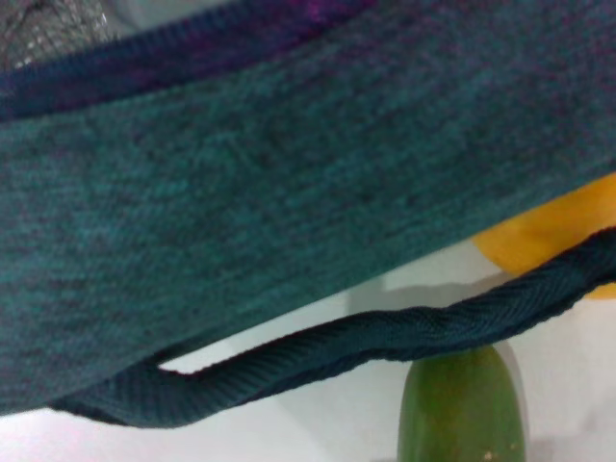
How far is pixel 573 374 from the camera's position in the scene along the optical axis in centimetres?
22.8

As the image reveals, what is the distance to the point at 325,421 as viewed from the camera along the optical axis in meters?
0.24

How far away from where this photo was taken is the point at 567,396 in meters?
0.23

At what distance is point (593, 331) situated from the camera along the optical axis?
0.749 ft

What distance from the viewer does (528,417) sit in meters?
0.23

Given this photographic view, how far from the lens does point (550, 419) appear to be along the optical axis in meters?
0.23

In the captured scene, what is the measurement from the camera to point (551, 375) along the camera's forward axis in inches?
9.00

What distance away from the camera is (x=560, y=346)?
230 mm
